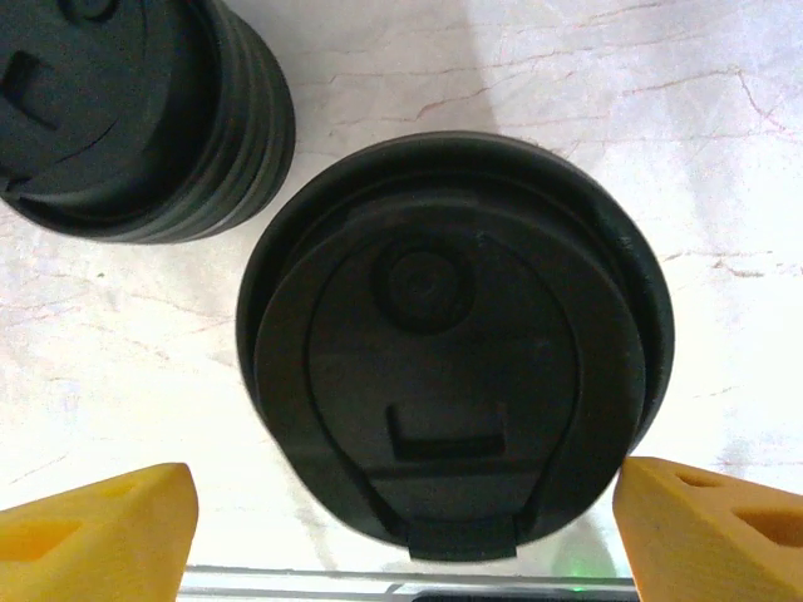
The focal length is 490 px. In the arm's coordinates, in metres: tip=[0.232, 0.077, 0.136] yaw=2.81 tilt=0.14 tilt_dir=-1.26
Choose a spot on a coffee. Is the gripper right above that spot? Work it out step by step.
Coffee: pixel (452, 389)
Where the gripper would land: (403, 488)
Error right in the image ≈ 0.008 m
Error up in the image ≈ 0.023 m
Image right, in the arm's axes = (cos(yaw), sin(yaw)) = (cos(2.81), sin(2.81)) = (-0.946, 0.326)
Image up, in the arm's axes = (-sin(yaw), cos(yaw)) = (-0.326, -0.946)
Move = error right × image right + error up × image up = 0.008 × (-0.946, 0.326) + 0.023 × (-0.326, -0.946) = (-0.015, -0.019) m
New position = tip + move = (0.232, 0.077) + (-0.015, -0.019) = (0.217, 0.058) m
Length of the move = √((-0.015)² + (-0.019)²) = 0.024 m
Lined up (within 0.02 m)? 0.024 ≥ 0.02, so no
